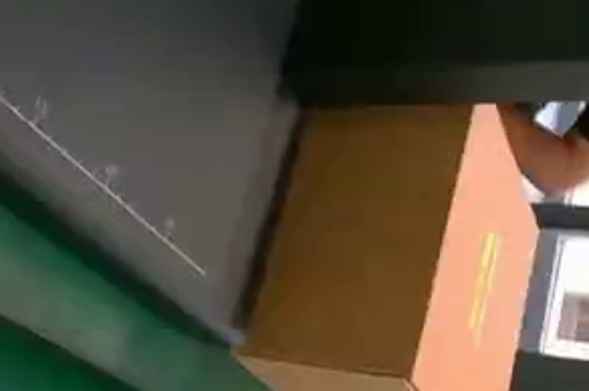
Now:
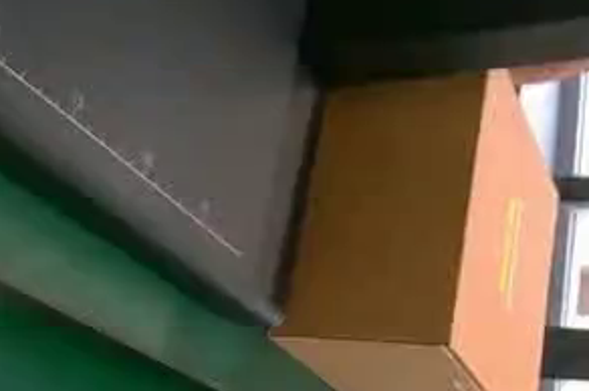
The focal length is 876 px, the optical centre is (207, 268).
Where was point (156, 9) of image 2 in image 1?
[135, 18]
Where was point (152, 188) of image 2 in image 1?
[116, 202]
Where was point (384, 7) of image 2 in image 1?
[373, 31]
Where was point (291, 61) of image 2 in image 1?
[273, 81]
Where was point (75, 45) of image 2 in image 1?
[44, 51]
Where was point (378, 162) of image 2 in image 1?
[356, 187]
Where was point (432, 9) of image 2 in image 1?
[422, 37]
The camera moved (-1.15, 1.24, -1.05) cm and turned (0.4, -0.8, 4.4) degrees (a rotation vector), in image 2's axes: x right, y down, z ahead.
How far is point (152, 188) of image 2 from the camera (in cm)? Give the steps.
Match in image 1: (116, 202)
Lens distortion: small
Without the rotation = (116, 202) rotated by (-0.4, 0.8, -4.4) degrees = (124, 215)
Disparity in x = 124 − 152 = -28 px
Pixels from centre = 124 − 207 = -83 px
Depth = (focal length × move right − pixels from centre × move ahead) / disparity = (876 × (-1.15) − (-83) × (-1.05)) / (-28) = (-1007.4 − 87.15) / (-28) = -1094.55 / (-28) = 39.1 cm
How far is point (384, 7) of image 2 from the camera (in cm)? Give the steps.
Match in image 1: (373, 31)
Lens distortion: small
Without the rotation = (373, 31) rotated by (-0.4, 0.8, -4.4) degrees = (367, 24)
Disparity in x = 367 − 384 = -17 px
Pixels from centre = 367 − 207 = 160 px
Depth = (focal length × move right − pixels from centre × move ahead) / disparity = (876 × (-1.15) − 160 × (-1.05)) / (-17) = (-1007.4 − (-168)) / (-17) = -839.4 / (-17) = 49.4 cm
